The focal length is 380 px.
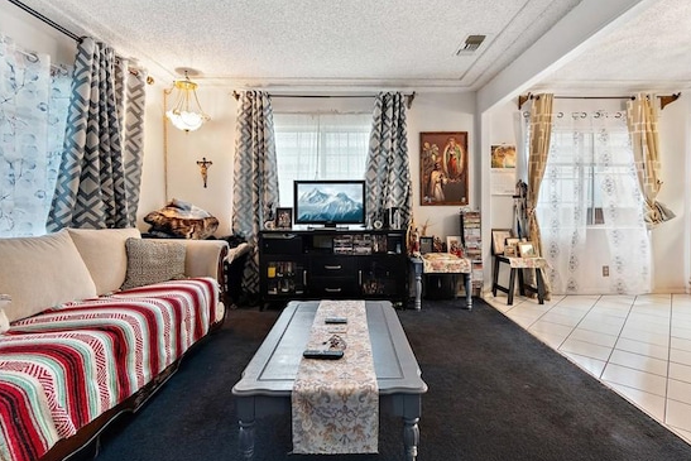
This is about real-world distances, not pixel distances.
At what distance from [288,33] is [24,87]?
6.01ft

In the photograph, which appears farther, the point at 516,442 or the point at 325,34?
the point at 325,34

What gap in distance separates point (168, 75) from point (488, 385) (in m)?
3.96

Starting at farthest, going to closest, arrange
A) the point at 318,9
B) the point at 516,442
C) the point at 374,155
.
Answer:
1. the point at 374,155
2. the point at 318,9
3. the point at 516,442

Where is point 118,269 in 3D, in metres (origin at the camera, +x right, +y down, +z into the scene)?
(-1.59, 0.28, 2.60)

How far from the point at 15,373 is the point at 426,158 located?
3.94 meters

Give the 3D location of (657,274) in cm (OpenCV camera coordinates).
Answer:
(367, 53, 457)

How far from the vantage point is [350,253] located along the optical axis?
3.85 metres

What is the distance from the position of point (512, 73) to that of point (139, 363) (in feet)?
12.3

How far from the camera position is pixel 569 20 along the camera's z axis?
8.90ft

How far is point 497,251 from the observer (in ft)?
14.3

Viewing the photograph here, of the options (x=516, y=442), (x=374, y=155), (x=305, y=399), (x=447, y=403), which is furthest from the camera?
(x=374, y=155)

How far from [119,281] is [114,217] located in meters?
0.72

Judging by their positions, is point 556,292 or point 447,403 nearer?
point 447,403

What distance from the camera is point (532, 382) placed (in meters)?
2.22

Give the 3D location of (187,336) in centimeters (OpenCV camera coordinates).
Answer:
(-99, 67, 234)

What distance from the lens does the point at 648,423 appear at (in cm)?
179

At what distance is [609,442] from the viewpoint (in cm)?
164

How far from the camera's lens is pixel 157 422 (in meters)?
1.78

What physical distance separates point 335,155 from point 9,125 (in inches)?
110

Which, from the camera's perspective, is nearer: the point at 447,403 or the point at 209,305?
the point at 447,403

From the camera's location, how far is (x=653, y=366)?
2453mm

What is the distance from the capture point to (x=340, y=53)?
3.35m
